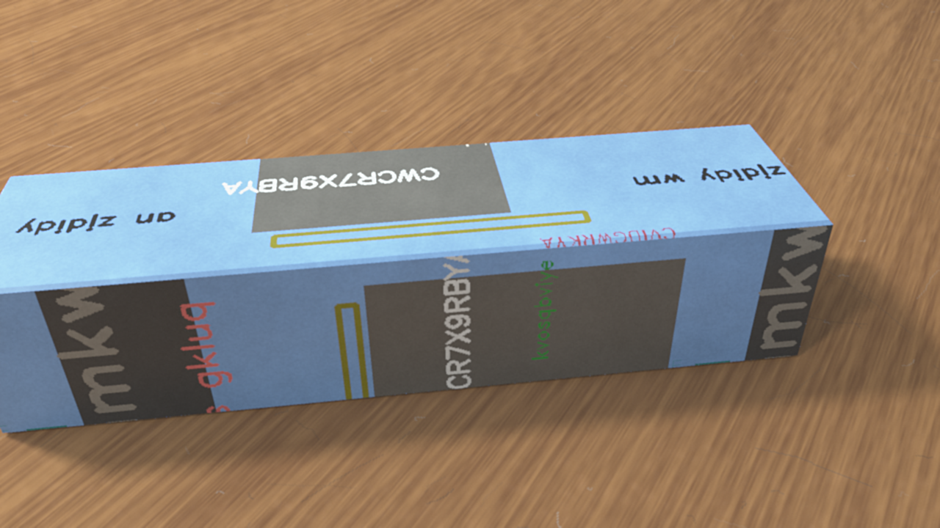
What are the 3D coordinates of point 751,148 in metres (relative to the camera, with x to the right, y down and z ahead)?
(0.068, -0.028, 0.218)

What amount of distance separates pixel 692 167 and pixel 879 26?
0.746 ft

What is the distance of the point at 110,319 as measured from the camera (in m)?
0.181

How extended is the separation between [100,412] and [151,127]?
0.482 feet

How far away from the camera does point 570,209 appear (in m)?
0.196

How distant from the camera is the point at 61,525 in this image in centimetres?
17.6

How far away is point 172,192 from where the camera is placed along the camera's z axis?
20.3cm

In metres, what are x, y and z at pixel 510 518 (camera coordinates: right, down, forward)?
(0.008, 0.050, 0.177)

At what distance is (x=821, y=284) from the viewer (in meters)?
0.237

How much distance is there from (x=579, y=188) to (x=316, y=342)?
68mm

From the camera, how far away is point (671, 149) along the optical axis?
218 millimetres

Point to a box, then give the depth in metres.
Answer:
(396, 273), 0.184 metres

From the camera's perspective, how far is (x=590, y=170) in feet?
0.688

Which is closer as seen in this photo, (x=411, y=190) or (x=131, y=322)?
(x=131, y=322)

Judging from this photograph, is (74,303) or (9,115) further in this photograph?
(9,115)

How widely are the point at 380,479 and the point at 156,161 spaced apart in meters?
0.159

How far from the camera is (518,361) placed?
0.666 ft

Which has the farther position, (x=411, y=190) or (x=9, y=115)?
(x=9, y=115)
